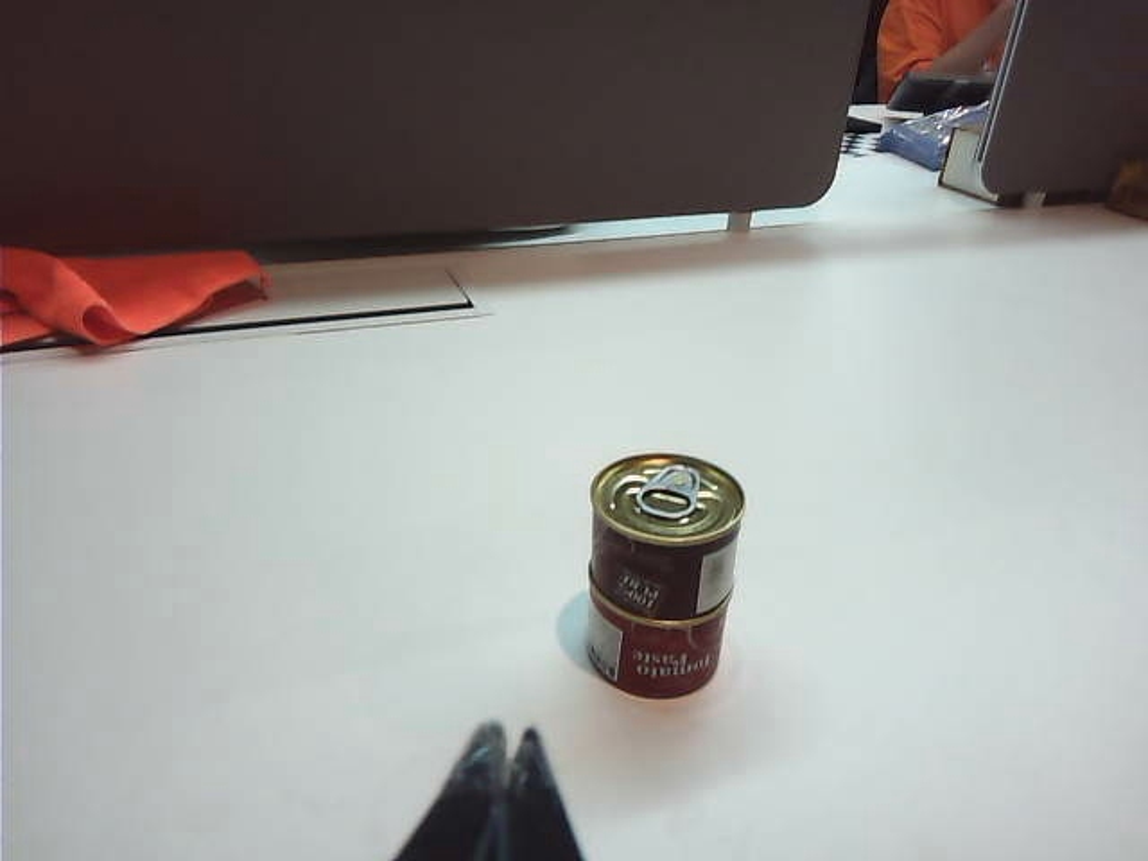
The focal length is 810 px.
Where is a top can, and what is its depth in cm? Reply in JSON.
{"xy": [671, 501], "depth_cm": 28.5}
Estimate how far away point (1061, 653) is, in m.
0.328
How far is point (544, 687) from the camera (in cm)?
30.0
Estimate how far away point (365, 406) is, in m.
0.479
